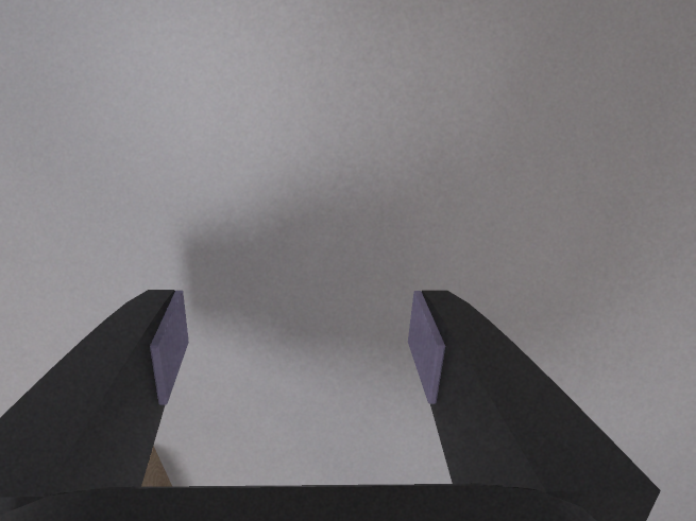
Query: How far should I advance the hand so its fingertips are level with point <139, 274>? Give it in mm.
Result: Around 21 mm to go.
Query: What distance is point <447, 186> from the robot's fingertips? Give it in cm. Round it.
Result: Point <447, 186> is 6 cm away.
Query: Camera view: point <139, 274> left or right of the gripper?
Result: Left, judging by the image.
